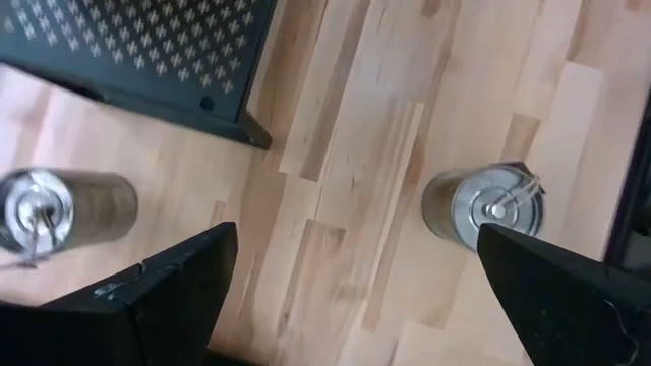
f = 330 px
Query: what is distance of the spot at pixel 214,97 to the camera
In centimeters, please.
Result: Around 22.1 centimeters.
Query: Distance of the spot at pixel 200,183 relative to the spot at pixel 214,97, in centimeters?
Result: Approximately 15.8 centimeters.
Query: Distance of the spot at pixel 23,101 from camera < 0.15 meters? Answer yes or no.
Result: No.
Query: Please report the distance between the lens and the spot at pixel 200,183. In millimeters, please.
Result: 355 millimeters, roughly.
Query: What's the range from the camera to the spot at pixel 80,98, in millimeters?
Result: Close to 356 millimeters.
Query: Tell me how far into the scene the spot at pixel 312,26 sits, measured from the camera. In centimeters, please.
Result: I'd estimate 36.2 centimeters.
